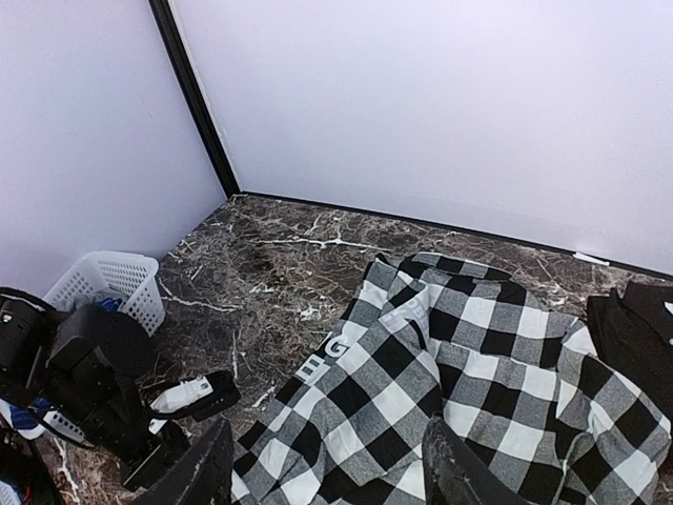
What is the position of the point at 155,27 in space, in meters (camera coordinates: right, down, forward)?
(-0.375, -0.491, 0.617)

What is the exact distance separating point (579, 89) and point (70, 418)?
26.21 inches

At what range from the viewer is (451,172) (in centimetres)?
55.6

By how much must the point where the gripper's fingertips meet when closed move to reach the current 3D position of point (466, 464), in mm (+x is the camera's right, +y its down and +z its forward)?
(30, -5, -27)

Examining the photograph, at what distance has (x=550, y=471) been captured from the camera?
0.261m

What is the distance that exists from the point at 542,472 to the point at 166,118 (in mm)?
891

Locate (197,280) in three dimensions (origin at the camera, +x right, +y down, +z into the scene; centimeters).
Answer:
(-24.2, 5.0, 64.1)

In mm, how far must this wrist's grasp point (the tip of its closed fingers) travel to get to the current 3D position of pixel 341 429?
292

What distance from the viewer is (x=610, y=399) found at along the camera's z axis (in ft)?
0.836

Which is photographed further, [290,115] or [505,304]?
[290,115]

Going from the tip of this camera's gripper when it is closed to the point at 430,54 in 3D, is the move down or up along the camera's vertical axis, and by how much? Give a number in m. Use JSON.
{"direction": "up", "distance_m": 0.335}

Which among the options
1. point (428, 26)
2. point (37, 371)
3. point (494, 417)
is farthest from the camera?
point (428, 26)

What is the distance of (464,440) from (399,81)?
0.492 m

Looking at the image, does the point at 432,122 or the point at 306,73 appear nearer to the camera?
the point at 432,122

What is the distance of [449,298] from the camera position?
1.526 feet

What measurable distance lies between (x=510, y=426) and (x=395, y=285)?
0.809 feet

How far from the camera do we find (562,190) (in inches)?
18.15

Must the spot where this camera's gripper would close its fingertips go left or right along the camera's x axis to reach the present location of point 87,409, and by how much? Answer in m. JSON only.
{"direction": "left", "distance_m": 0.201}

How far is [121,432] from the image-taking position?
0.830ft

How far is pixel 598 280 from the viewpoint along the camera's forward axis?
43.0 cm

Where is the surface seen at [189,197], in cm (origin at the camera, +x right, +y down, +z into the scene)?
(-33.2, -13.6, 82.2)

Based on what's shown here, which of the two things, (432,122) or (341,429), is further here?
(432,122)

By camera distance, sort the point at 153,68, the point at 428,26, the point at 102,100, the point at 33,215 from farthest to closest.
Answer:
the point at 153,68 > the point at 102,100 > the point at 33,215 > the point at 428,26

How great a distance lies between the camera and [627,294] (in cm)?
36.0

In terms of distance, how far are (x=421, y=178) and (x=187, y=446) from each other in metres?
0.529

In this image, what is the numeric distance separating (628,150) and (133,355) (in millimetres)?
614

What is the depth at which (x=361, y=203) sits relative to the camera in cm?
71.7
